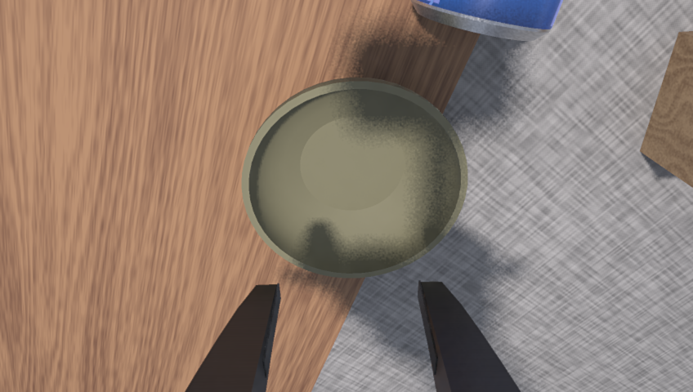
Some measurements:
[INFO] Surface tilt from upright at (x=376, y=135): 90°
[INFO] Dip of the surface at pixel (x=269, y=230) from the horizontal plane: 82°
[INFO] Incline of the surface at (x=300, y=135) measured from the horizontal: 26°
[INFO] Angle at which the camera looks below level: 59°
